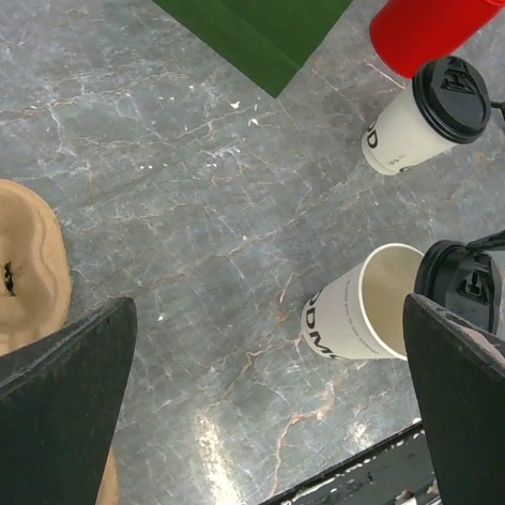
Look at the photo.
**Question:** From this photo, how wide is the black lid at (447, 82) in centimetres?
**Answer:** 8.2 cm

**Question:** Depth reading at the white paper cup at (352, 312) in centimetres?
**Answer:** 33.4 cm

**Question:** Give me the range from the camera to the black lid at (447, 82). In centimetres, please.
**Answer:** 43.7 cm

